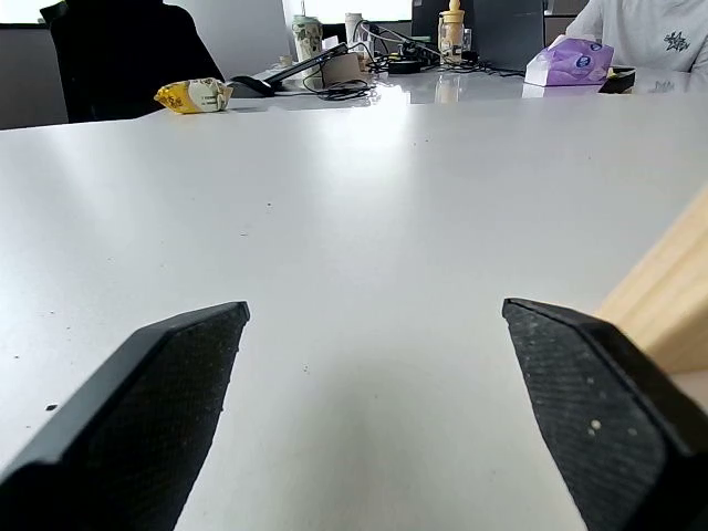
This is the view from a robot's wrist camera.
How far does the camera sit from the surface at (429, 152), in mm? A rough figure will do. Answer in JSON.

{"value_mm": 328}

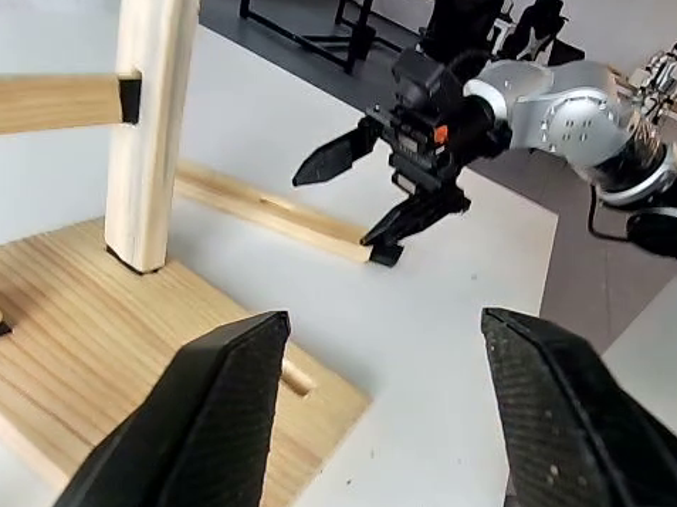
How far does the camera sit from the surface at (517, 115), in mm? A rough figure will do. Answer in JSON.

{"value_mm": 329}

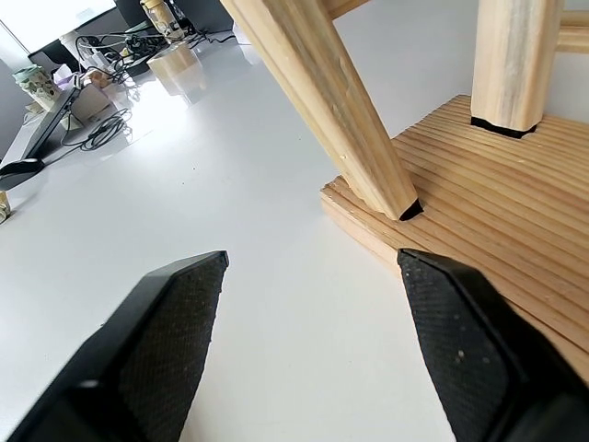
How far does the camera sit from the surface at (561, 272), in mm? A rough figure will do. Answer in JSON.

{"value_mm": 114}

